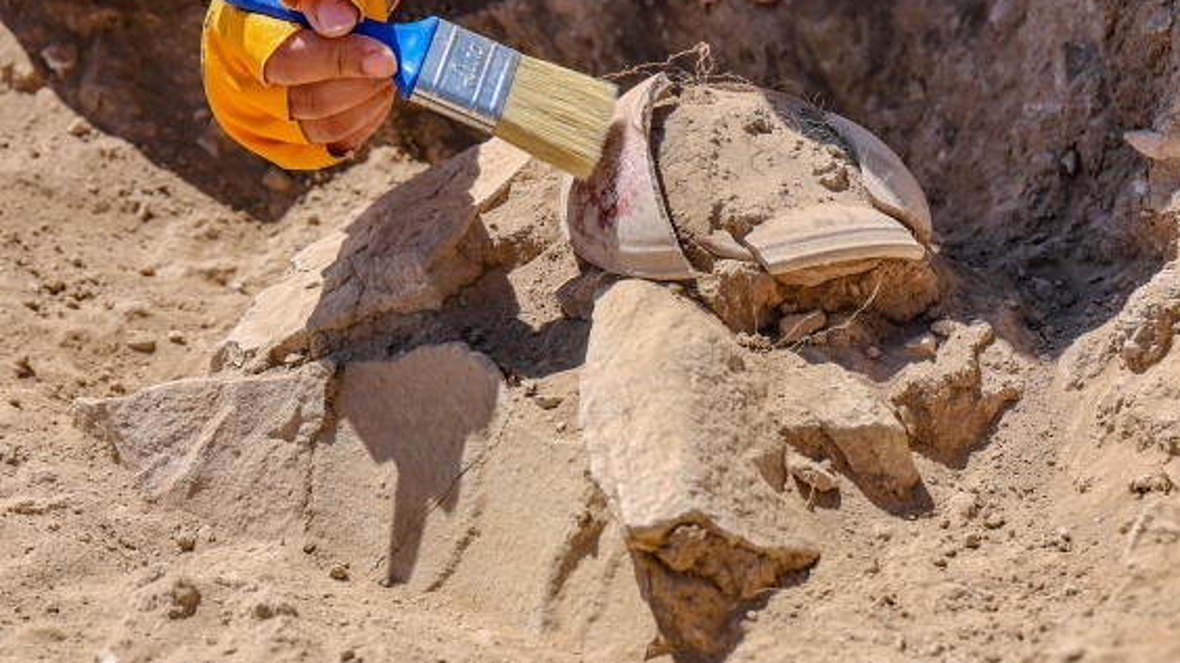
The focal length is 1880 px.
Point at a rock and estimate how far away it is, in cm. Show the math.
Location: (685, 461)
Endpoints: (630, 281), (735, 636)
Size in pixels = sqrt((735 - 630)**2 + (636 - 281)**2) = 370 px
True size ~ 14.3 cm
Depth = focal length * true size / size in pixels = 1880 * 14.3 / 370 = 72.7 cm
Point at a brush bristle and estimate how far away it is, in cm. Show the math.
Location: (557, 116)
Endpoints: (513, 82), (601, 147)
Size in pixels = sqrt((601 - 513)**2 + (147 - 82)**2) = 109 px
True size ~ 4.6 cm
Depth = focal length * true size / size in pixels = 1880 * 4.6 / 109 = 79.3 cm
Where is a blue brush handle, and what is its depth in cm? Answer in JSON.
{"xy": [268, 1], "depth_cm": 77.5}
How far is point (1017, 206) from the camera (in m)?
0.922
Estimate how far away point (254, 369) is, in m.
0.839
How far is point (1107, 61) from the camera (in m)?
0.910
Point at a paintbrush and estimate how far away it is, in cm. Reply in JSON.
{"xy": [436, 63], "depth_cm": 78.8}
